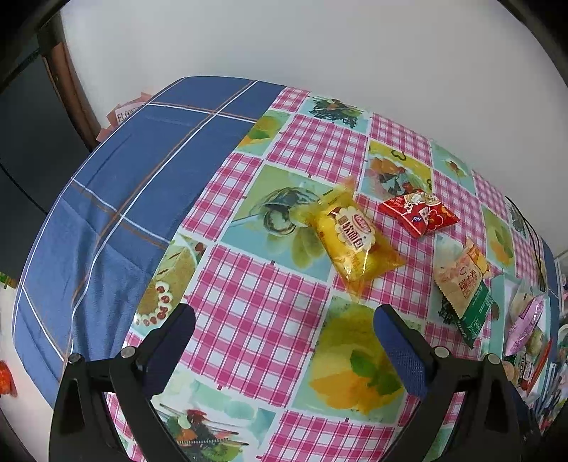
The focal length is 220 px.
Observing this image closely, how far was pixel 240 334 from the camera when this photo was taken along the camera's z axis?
0.606 ft

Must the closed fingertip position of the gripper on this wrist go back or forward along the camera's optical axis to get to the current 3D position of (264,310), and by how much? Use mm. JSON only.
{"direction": "forward", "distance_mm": 66}

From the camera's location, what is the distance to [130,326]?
174 mm

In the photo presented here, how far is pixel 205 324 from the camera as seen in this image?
185 mm

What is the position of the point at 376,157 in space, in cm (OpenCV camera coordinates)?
(14.0, -12.9, 28.7)

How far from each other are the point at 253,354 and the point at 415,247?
222 millimetres

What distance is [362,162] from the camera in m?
0.279

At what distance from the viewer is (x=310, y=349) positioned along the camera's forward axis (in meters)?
0.184

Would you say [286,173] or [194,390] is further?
[286,173]

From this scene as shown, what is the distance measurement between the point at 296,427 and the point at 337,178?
0.283m

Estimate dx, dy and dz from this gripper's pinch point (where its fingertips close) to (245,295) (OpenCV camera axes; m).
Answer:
(-0.035, 0.014, 0.070)

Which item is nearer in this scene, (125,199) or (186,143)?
(125,199)

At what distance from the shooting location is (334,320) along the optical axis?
0.643ft

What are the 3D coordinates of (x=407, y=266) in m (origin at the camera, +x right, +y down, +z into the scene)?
(0.145, 0.026, 0.225)

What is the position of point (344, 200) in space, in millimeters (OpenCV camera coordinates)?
(55, -38, 187)

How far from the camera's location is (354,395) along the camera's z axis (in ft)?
0.543

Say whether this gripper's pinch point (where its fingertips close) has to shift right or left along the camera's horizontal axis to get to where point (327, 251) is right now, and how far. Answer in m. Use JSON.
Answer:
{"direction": "right", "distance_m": 0.042}

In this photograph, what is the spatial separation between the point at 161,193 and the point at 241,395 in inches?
9.65

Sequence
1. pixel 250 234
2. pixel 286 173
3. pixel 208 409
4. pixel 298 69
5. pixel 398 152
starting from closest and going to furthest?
pixel 208 409 < pixel 250 234 < pixel 286 173 < pixel 398 152 < pixel 298 69

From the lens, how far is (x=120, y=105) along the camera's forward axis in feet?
1.648

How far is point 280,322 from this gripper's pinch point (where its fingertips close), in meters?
0.073

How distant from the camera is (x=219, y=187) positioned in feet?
0.817

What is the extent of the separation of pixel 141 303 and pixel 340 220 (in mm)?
212

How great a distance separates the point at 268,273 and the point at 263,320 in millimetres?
46

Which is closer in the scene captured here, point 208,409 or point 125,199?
point 208,409

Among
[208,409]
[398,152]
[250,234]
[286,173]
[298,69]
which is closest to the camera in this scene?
[208,409]

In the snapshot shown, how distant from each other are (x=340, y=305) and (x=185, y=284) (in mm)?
155
